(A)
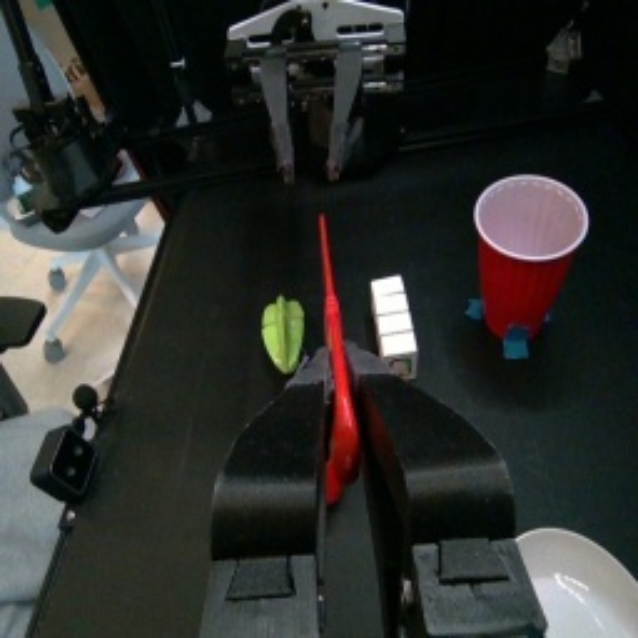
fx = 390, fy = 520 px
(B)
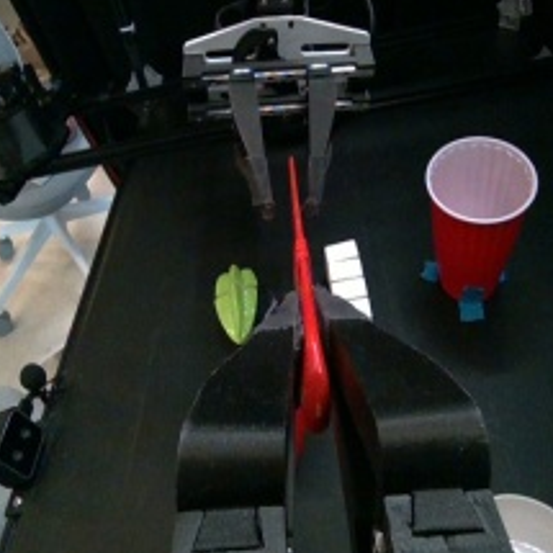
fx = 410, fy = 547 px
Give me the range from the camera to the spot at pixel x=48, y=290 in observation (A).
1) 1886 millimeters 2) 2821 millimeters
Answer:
1
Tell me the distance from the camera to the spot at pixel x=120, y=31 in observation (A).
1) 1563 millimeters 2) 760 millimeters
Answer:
2
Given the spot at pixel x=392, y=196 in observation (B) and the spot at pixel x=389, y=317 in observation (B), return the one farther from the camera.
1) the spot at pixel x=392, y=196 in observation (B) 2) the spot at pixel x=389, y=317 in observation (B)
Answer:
1
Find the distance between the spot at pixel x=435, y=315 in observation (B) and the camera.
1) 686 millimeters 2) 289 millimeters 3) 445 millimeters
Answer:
3
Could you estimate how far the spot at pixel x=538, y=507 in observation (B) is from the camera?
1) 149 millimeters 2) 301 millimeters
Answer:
2
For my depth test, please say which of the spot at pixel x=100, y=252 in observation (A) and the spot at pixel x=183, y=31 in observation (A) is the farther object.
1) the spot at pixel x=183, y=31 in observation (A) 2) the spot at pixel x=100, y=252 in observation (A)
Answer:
2
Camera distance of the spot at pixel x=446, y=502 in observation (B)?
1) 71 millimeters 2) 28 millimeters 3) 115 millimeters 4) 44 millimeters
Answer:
1
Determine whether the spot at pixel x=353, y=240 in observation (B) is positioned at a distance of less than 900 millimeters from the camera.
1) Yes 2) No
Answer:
1
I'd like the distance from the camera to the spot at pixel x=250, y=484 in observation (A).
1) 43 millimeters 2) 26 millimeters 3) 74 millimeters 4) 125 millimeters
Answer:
3
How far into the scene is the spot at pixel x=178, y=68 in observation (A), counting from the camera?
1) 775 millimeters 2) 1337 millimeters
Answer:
1
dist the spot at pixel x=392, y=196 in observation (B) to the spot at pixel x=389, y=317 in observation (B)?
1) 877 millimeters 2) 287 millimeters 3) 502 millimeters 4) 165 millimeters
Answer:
4
